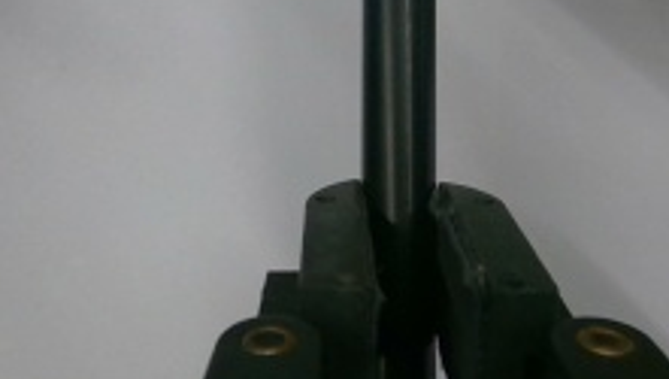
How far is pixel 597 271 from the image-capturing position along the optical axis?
0.460ft

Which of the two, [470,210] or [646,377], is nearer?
[646,377]

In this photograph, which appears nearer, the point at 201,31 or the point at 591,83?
the point at 591,83

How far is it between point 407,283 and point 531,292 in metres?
0.02

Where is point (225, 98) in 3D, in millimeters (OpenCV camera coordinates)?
(-28, -24, 172)

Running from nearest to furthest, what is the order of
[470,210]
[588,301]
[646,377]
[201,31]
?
[646,377] → [470,210] → [588,301] → [201,31]

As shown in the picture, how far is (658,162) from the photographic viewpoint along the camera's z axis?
14.6cm

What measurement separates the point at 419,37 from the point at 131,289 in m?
0.10

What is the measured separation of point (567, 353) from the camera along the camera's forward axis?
6.6cm

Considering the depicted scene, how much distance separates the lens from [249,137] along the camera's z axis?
16.7 cm

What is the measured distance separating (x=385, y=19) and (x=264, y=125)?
0.09 m

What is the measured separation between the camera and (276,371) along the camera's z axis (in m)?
0.06

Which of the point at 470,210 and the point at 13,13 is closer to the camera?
the point at 470,210

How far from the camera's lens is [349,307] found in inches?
2.84

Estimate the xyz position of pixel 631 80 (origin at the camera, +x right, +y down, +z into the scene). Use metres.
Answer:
(0.070, -0.026, 0.154)

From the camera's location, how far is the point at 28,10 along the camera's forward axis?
0.20m

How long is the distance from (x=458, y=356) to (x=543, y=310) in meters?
0.01

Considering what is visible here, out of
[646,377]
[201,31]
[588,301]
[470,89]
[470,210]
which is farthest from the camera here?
[201,31]

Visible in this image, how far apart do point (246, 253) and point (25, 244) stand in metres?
0.06

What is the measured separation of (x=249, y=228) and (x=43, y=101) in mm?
72

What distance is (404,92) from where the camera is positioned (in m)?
0.09

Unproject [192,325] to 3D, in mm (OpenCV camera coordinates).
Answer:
(-33, 31, 152)

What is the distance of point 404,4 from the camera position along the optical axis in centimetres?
8.6
